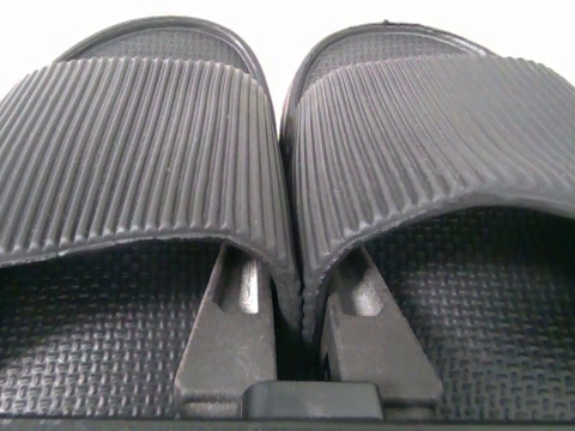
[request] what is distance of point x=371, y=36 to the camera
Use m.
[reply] 0.15 metres
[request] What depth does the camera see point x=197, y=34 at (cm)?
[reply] 14 centimetres
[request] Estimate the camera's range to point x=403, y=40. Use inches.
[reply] 6 inches
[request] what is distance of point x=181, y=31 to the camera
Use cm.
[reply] 14 centimetres
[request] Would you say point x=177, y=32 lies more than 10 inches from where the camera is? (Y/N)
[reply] N
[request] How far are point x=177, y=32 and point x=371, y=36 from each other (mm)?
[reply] 71 millimetres
